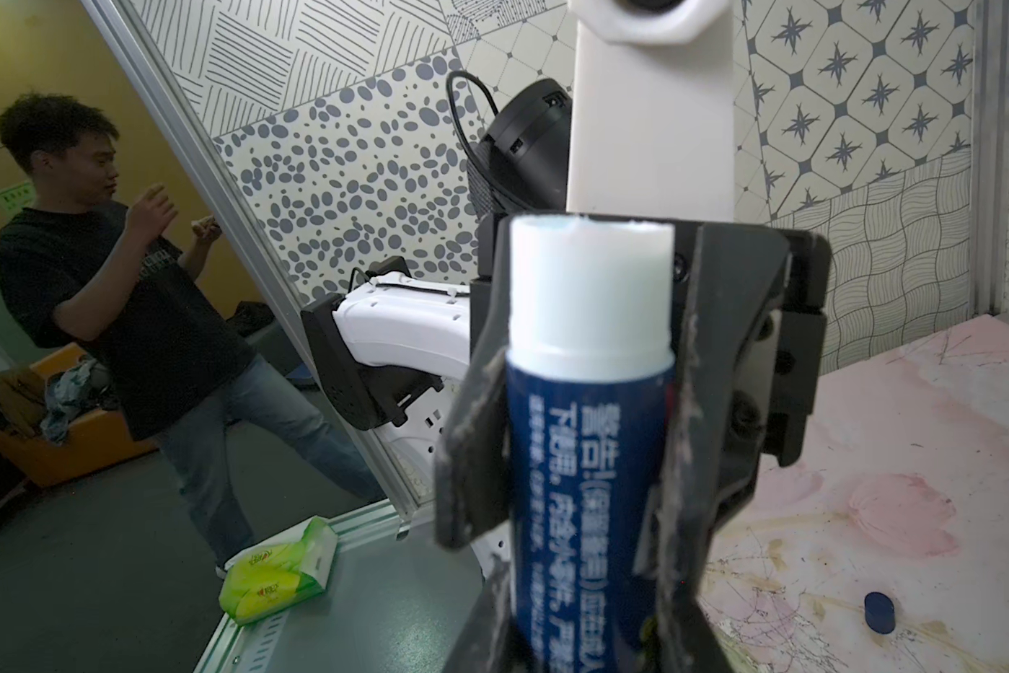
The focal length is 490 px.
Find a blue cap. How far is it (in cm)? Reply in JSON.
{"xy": [879, 613], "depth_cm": 46.4}
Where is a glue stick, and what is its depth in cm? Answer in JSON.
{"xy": [591, 361], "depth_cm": 5.9}
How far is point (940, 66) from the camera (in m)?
0.661
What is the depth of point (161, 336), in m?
1.345
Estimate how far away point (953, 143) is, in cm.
70.6
